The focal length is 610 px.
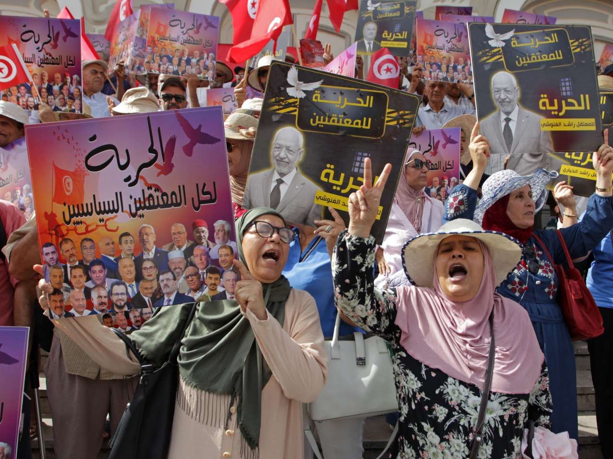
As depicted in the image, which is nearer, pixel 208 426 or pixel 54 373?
pixel 208 426

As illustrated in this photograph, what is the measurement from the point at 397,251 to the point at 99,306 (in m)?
1.88

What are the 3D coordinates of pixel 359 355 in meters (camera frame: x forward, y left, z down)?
(2.99, -0.26, 0.62)

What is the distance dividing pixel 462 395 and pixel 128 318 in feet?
4.47

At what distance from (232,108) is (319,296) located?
405cm

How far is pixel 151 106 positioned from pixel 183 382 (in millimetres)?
3258

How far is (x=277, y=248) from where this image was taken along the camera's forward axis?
2.61 metres

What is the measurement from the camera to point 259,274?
101 inches

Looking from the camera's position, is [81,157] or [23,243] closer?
[81,157]

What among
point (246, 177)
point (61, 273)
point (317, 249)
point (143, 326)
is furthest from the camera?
point (246, 177)

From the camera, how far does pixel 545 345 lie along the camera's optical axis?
3.21 metres

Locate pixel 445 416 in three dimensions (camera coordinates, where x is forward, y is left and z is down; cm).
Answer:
(249, -57, 76)

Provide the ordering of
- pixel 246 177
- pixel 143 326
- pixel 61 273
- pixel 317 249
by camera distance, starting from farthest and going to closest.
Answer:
pixel 246 177 → pixel 317 249 → pixel 143 326 → pixel 61 273

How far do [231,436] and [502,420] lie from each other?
3.61 feet

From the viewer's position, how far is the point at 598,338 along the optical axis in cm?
392

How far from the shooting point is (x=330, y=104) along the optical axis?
2940 mm

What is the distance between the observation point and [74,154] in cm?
234

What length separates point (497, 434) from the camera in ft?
8.12

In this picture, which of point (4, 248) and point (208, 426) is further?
point (4, 248)

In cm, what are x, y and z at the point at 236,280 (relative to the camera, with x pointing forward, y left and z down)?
(233, 26, 19)

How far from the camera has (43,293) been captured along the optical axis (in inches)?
90.9

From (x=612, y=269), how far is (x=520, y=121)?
1276mm

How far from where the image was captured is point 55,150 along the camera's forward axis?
233 centimetres
